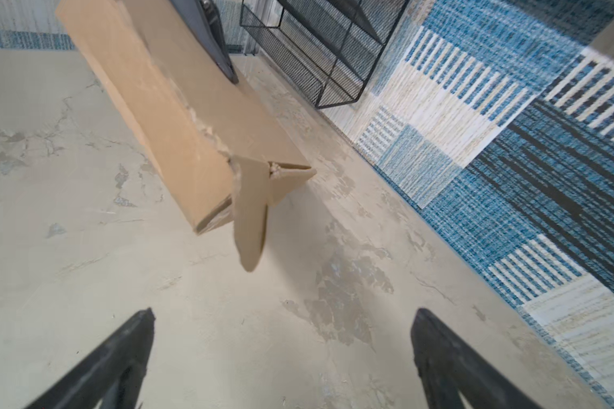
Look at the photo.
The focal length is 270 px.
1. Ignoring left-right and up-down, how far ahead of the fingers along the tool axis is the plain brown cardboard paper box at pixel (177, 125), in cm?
6.6
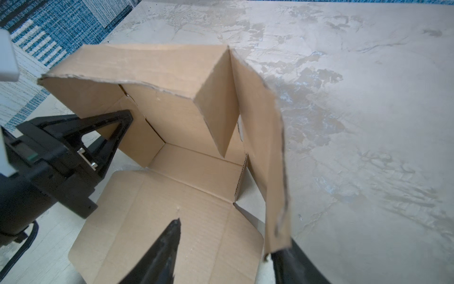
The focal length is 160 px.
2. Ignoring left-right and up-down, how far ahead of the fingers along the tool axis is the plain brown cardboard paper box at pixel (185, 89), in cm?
2.4
